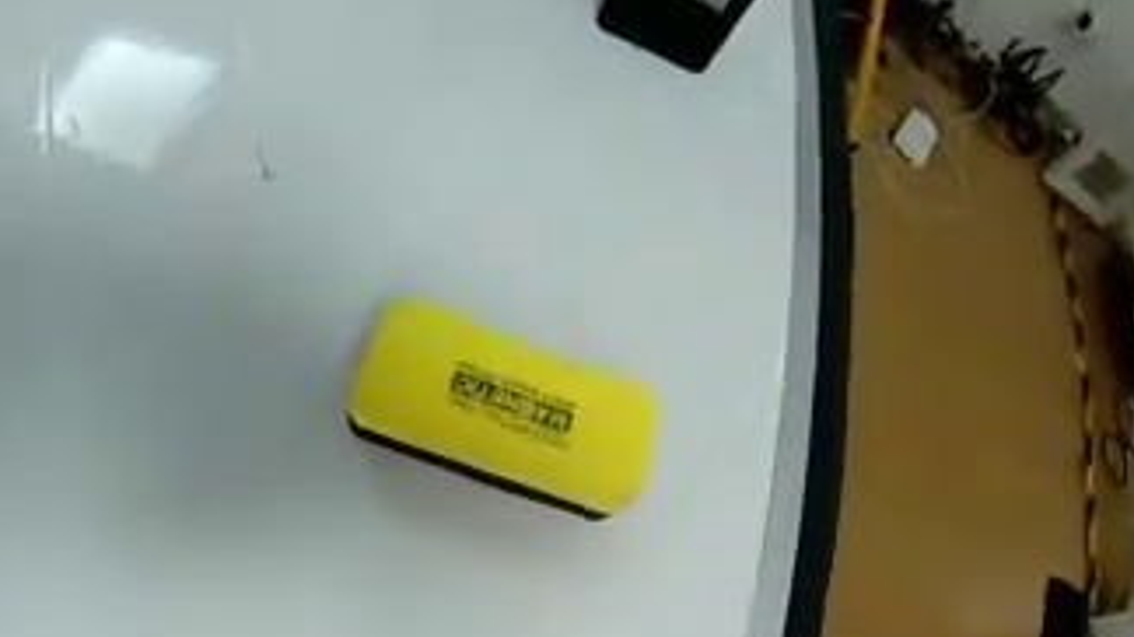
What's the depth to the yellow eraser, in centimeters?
25.7 centimetres
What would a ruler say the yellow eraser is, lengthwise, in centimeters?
10.8 centimetres
